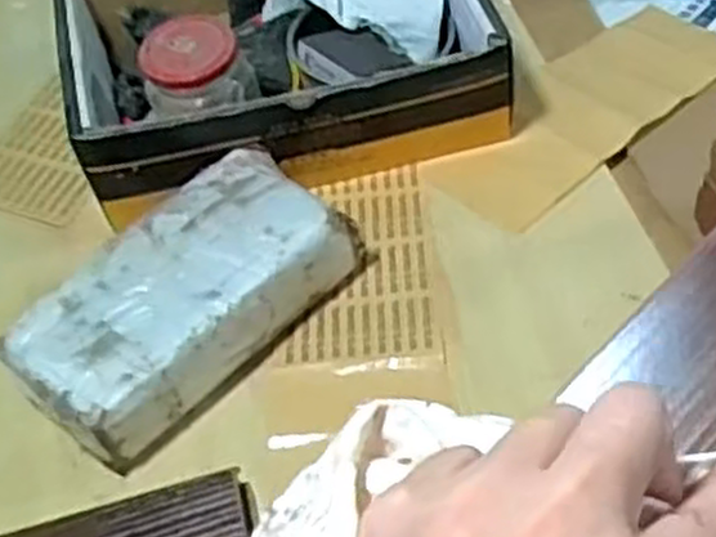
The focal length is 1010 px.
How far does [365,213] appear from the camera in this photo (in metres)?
0.735

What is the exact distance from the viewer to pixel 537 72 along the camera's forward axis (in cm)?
81.3

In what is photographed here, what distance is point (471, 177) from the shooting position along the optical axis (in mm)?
748

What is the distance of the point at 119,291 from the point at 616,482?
447 millimetres

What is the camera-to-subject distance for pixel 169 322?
61.2 cm

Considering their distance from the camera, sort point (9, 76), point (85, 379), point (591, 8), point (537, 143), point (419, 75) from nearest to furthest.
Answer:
point (85, 379) → point (419, 75) → point (537, 143) → point (591, 8) → point (9, 76)

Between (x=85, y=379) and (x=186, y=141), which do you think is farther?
(x=186, y=141)

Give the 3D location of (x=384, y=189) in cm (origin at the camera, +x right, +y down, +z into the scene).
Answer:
(2.0, -5.9, 75.5)

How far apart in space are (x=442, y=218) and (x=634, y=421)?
1.593 feet

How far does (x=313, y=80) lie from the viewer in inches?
29.94

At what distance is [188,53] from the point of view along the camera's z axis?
691mm

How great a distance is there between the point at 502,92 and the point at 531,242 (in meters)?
0.121

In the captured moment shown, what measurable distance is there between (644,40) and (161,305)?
47.6 cm

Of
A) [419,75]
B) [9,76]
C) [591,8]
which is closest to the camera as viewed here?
[419,75]

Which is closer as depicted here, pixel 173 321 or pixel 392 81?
pixel 173 321

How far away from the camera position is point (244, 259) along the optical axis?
635 millimetres

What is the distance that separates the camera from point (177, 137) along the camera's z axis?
689 mm

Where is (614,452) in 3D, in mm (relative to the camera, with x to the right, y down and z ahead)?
(61, 44, 232)

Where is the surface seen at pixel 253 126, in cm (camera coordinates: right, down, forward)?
(-6.9, -9.5, 68.9)

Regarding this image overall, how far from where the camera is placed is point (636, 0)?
88.0 cm

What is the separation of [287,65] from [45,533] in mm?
402

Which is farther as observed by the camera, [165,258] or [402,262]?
[402,262]

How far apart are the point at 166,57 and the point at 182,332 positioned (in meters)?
0.197
